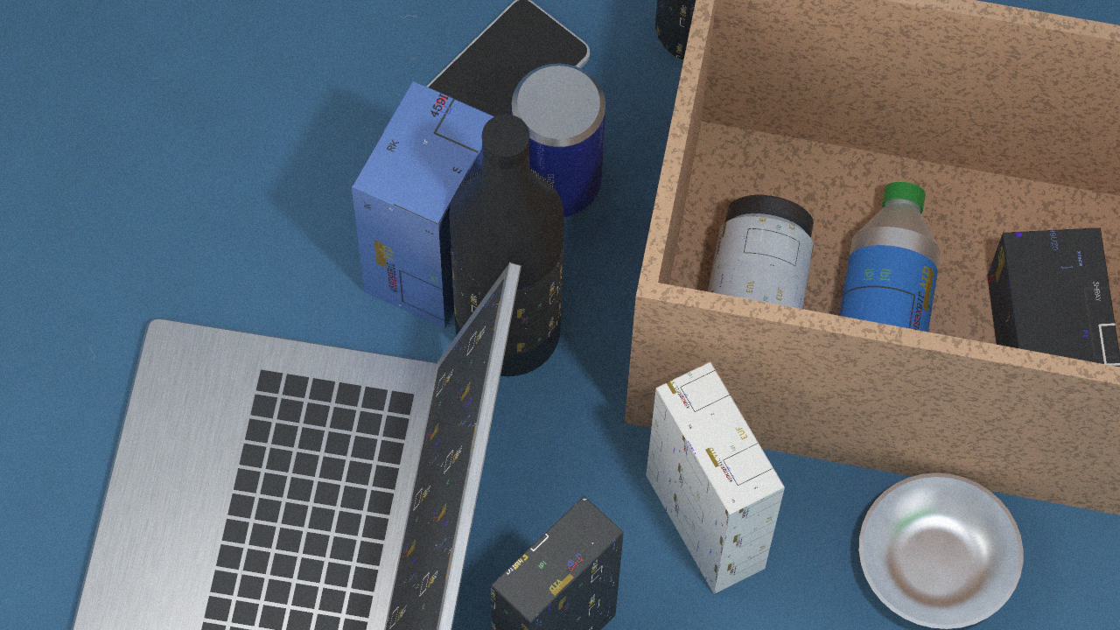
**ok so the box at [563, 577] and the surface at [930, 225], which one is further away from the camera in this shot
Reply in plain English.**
In terms of distance to the camera, between the box at [563, 577] and the surface at [930, 225] the larger belongs to the surface at [930, 225].

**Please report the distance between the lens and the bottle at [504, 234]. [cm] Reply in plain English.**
From where the picture was taken, the bottle at [504, 234] is about 184 centimetres away.

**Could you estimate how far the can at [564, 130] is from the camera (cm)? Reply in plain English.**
From the viewpoint of this photo, the can at [564, 130] is 198 centimetres away.

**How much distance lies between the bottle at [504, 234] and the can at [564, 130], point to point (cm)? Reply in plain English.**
Going straight from the bottle at [504, 234] to the can at [564, 130] covers 16 centimetres.

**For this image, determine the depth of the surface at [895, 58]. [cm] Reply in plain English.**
Measured from the camera, the surface at [895, 58] is 198 centimetres away.

